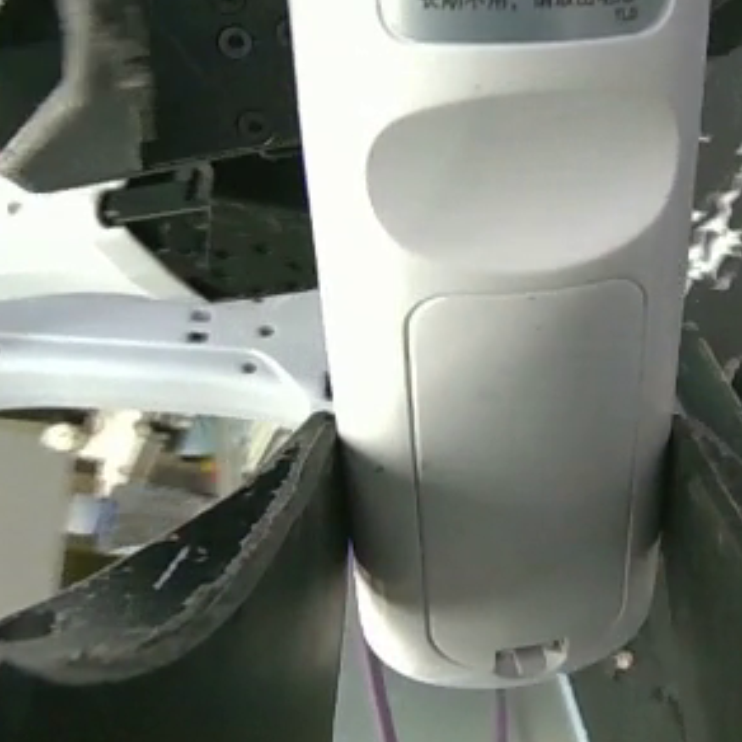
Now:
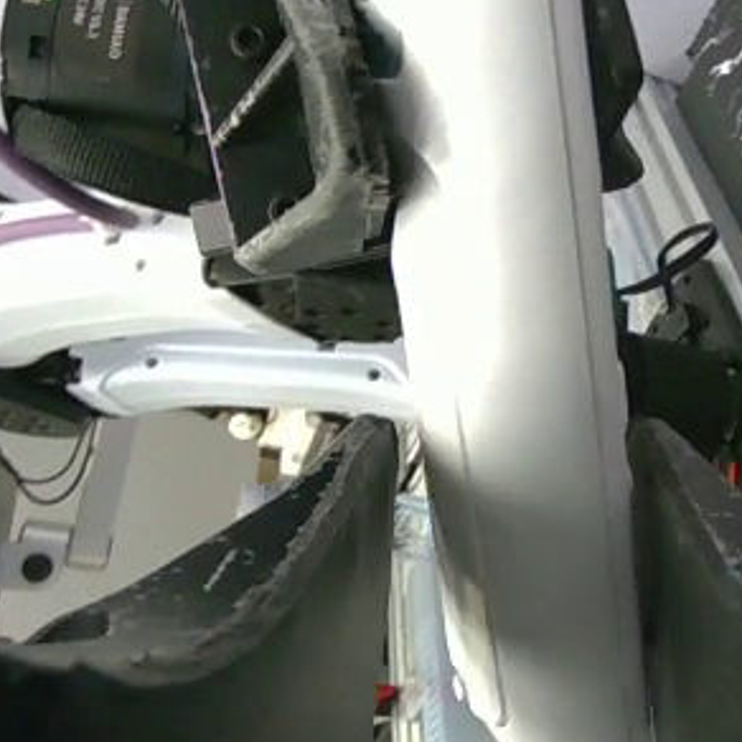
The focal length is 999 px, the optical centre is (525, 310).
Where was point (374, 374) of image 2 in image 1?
[249, 369]
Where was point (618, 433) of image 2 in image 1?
moved
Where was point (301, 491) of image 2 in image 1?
on the gripper
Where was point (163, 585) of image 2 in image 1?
on the gripper
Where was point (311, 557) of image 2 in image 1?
on the gripper
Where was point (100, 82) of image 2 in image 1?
moved
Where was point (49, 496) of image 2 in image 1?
out of view
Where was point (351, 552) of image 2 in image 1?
on the gripper
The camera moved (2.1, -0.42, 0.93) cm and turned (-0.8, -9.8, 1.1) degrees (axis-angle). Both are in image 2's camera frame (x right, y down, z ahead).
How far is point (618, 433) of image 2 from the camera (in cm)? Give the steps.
In image 1: it moved, so can't triangulate
Estimated depth ~ 11.6 cm
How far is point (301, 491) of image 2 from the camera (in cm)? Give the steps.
In image 1: it moves with the camera, so can't triangulate
Estimated depth ~ 11.0 cm
